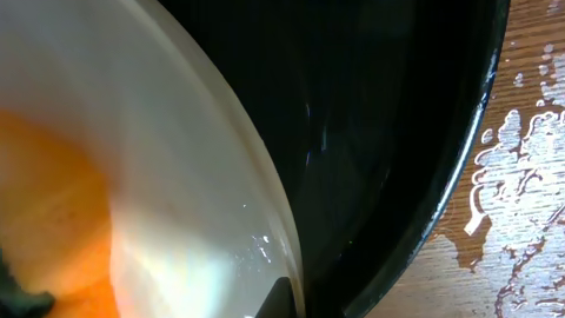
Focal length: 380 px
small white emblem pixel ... not in view
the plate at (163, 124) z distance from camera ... 10.9 cm
